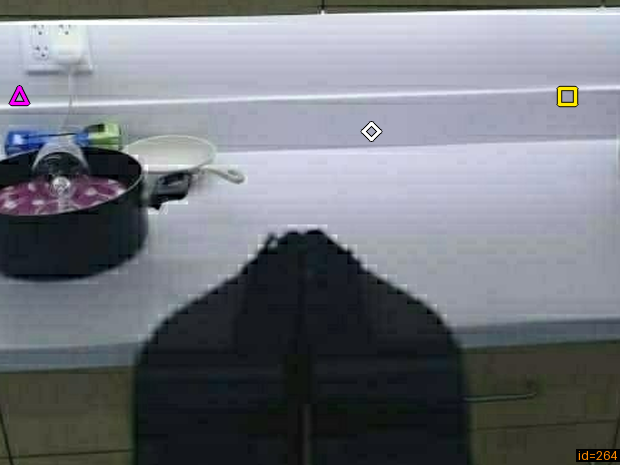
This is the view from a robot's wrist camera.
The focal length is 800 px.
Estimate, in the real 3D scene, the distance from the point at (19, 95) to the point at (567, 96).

0.94 metres

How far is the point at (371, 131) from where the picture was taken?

1.41 metres

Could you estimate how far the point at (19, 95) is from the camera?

1.35 metres

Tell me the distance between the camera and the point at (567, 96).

1.40 metres

